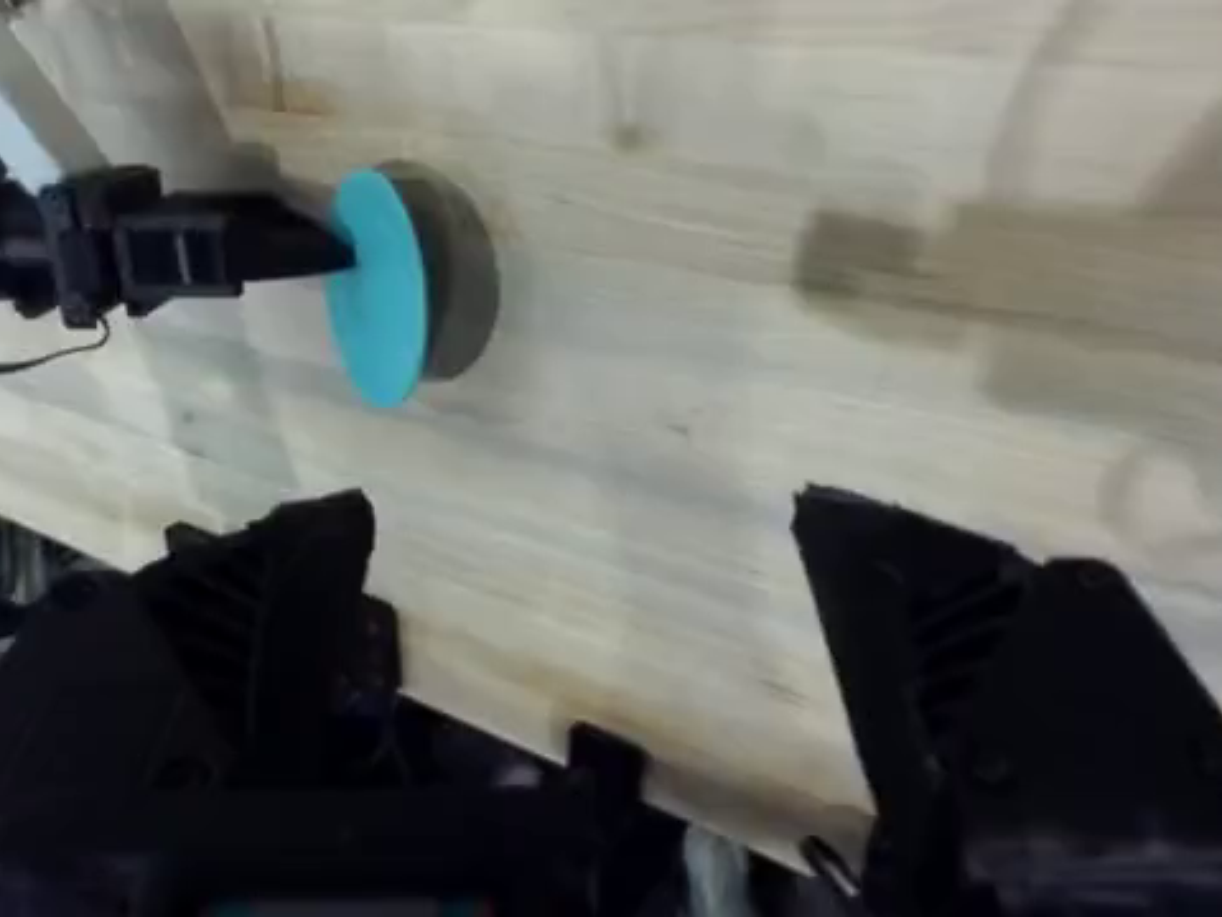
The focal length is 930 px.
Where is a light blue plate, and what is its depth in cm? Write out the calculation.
Position in the image: (375, 291)
Endpoints: (378, 171), (378, 406)
Size in pixels = 406 - 171 = 235 px
Physical size ≈ 11.5 cm
Distance from the camera = focal length · physical size / size in pixels = 930 · 11.5 / 235 = 45.5 cm
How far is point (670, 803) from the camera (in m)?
0.525
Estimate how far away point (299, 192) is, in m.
0.492
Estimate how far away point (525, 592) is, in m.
0.519
